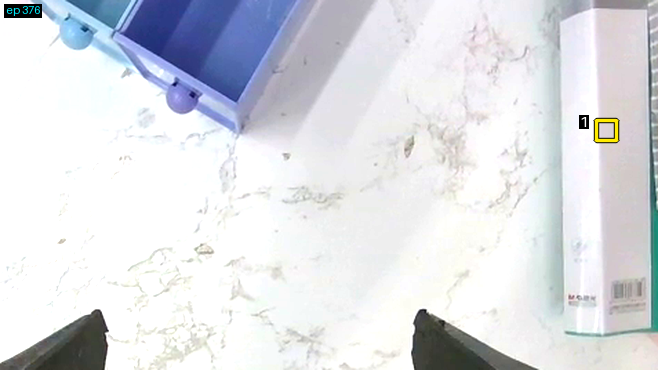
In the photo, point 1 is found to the right of the gripper.
